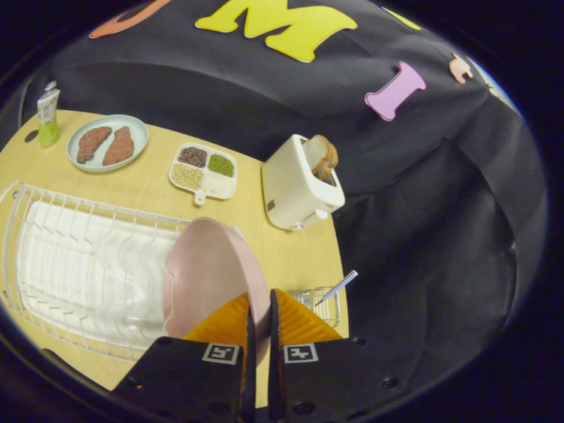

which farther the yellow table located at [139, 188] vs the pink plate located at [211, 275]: the yellow table
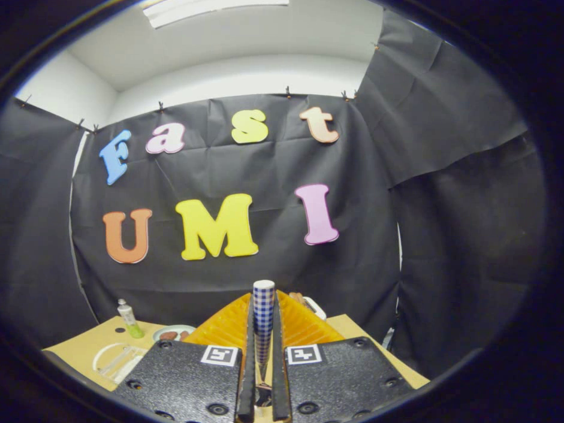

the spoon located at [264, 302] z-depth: 0.111m
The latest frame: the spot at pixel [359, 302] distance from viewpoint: 0.804m
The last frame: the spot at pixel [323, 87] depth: 1.049m
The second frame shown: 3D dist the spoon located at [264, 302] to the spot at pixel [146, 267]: 0.886m
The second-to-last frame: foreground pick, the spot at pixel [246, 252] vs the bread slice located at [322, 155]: the spot at pixel [246, 252]
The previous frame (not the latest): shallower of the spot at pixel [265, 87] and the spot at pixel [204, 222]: the spot at pixel [204, 222]
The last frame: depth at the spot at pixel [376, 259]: 0.842m
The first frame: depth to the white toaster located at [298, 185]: 0.398m
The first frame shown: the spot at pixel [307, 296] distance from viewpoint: 0.358m
